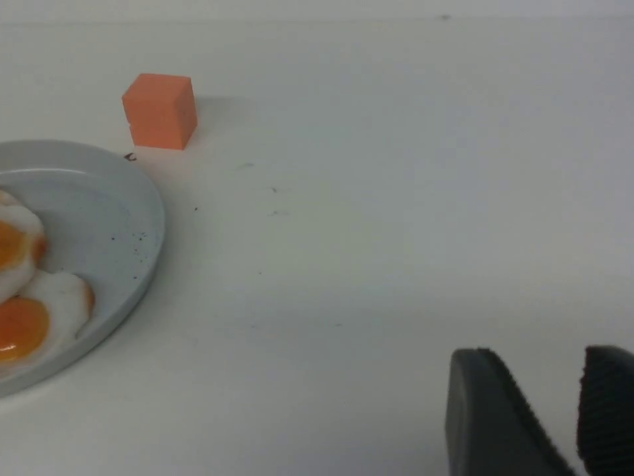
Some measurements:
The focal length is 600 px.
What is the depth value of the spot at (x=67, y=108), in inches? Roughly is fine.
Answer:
17
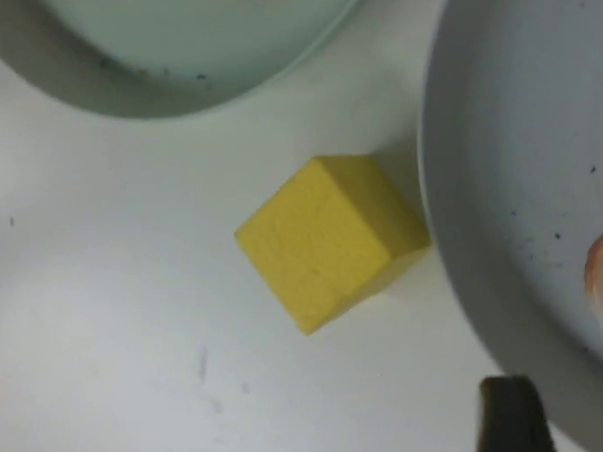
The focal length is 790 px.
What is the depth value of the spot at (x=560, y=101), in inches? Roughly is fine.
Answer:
8
